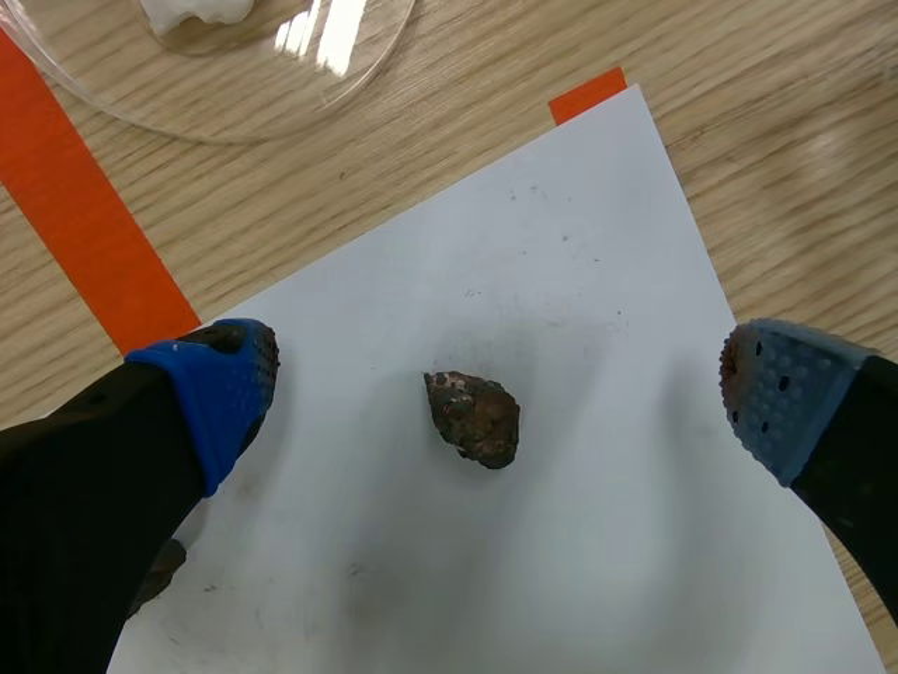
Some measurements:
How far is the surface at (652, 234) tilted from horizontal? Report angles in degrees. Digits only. 0
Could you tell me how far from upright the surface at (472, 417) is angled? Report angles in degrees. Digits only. 69
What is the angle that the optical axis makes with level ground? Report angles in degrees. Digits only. 79
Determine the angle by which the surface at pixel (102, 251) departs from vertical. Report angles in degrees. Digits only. 90
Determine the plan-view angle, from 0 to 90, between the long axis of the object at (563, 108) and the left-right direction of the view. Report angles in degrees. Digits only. 27
